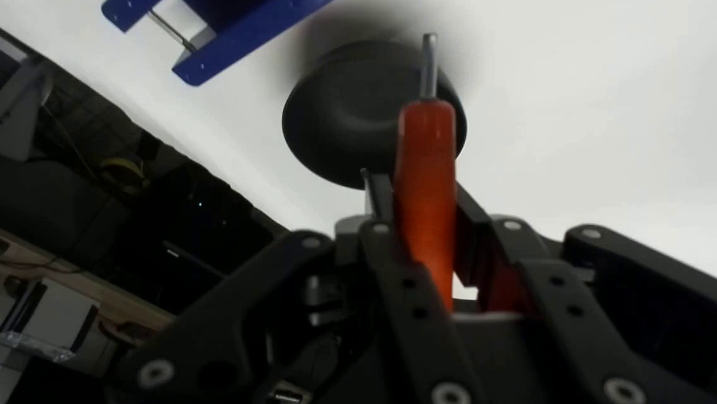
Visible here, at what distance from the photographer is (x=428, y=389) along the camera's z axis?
70 millimetres

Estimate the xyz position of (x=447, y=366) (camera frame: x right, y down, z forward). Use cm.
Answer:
(1.3, 2.5, 7.2)

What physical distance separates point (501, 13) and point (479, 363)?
344 mm

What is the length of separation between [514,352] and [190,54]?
1.205ft

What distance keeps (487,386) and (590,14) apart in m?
0.36

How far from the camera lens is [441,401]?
2.73 inches

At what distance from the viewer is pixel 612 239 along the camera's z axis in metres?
0.12

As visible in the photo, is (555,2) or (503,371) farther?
(555,2)

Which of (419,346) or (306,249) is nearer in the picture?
(419,346)

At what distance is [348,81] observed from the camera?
413mm

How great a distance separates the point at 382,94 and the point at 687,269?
13.16 inches

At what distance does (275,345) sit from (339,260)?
0.03 m

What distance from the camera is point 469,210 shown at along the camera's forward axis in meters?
0.15

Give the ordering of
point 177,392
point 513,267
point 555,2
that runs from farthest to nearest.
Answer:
1. point 555,2
2. point 513,267
3. point 177,392

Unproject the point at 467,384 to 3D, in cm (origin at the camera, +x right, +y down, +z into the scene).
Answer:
(1.6, 2.7, 7.0)

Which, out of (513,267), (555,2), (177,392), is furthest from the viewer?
(555,2)

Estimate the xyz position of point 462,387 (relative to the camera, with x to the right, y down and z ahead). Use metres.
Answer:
(0.015, 0.027, 0.070)

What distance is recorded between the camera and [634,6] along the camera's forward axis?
0.34 m

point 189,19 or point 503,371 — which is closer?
point 503,371

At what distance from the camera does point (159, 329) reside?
129.3 centimetres

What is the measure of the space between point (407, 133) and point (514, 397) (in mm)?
92

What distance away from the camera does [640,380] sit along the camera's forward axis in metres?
0.07

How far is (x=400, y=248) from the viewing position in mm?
117
